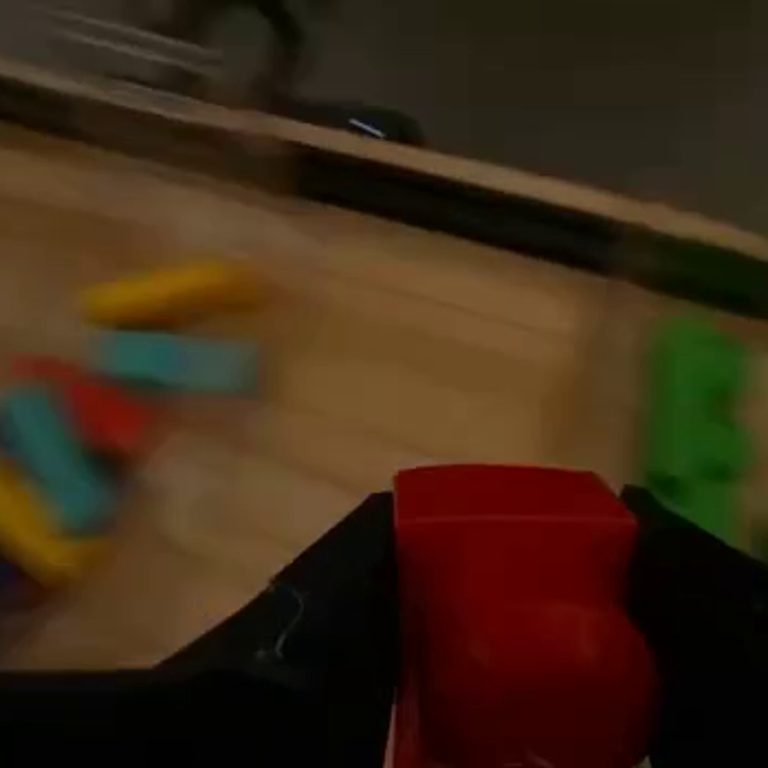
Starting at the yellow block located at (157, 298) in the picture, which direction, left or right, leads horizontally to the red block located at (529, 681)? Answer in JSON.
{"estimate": "right"}
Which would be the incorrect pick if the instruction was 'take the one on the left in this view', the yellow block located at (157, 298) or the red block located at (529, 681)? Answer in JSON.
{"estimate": "the red block"}
